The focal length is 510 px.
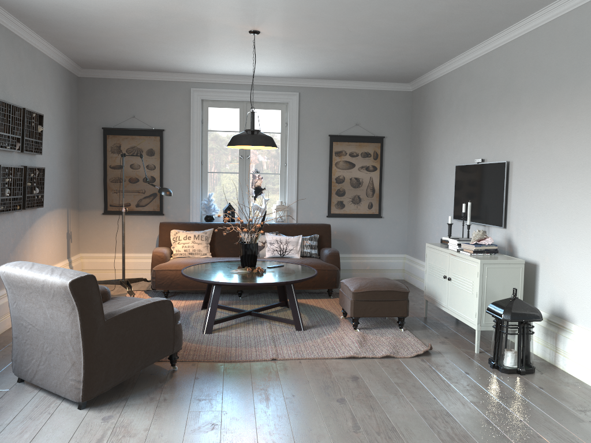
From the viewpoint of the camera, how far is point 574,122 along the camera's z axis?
374 cm

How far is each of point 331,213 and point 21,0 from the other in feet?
14.4

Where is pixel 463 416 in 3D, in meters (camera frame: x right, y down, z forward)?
(0.98, 1.15, 2.98)

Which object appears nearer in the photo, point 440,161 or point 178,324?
point 178,324

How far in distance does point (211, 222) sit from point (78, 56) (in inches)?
96.7

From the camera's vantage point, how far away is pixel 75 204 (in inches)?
258

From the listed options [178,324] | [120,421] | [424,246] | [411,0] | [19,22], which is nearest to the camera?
[120,421]

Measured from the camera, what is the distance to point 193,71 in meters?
6.58

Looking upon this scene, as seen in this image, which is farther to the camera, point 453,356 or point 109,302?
point 453,356

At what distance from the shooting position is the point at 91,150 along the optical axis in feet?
21.9

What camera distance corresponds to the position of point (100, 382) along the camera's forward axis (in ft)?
9.89

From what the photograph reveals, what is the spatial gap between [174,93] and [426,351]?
15.2 feet

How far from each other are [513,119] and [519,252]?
3.88ft

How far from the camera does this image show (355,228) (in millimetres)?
7183

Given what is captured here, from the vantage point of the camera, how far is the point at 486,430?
111 inches

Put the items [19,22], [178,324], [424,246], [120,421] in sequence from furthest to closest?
[424,246] > [19,22] > [178,324] > [120,421]

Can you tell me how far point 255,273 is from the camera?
477 centimetres

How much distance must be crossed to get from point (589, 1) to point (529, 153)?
1.21 m

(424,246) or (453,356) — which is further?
(424,246)

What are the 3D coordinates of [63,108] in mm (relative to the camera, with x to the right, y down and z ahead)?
(-2742, -1292, 6040)

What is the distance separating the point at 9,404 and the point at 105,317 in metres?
0.74

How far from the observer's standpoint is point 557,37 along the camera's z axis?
13.0ft

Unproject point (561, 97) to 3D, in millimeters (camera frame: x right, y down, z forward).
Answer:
(2023, -919, 3887)
